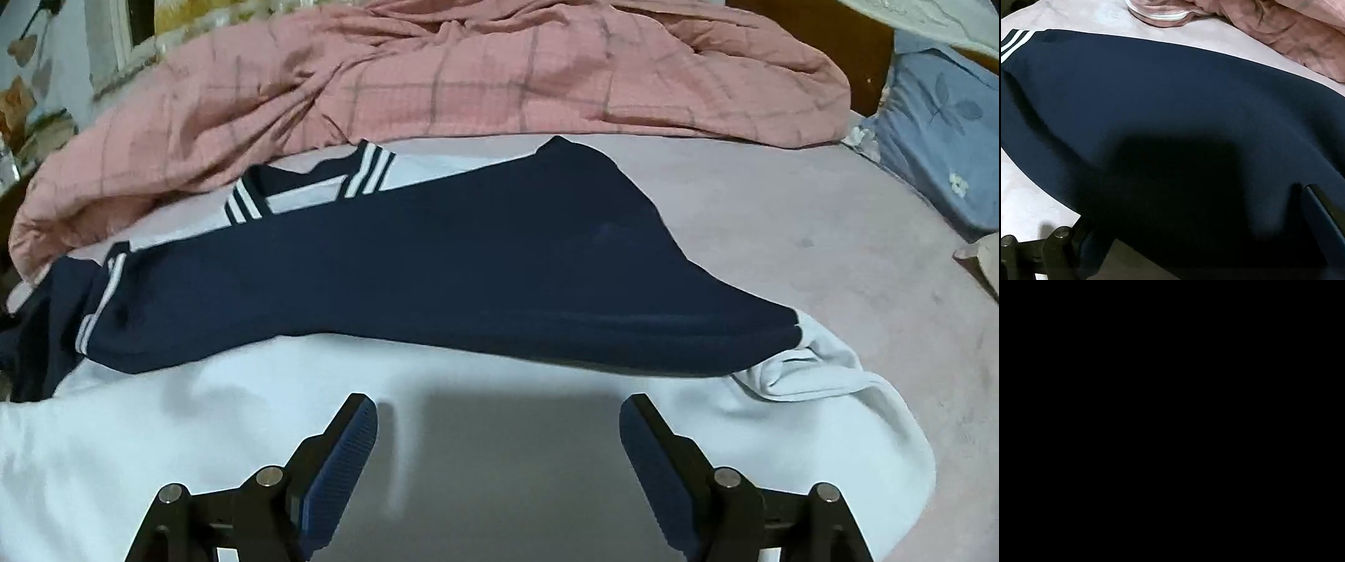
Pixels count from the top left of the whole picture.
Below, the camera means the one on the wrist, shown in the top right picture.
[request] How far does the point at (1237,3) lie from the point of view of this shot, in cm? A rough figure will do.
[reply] 23
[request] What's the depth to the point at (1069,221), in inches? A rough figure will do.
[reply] 4
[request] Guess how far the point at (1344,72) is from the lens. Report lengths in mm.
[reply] 224
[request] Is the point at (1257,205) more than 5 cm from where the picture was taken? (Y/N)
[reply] Y
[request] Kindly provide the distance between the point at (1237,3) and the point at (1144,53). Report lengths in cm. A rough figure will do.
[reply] 15
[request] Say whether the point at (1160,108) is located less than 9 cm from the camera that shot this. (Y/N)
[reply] N
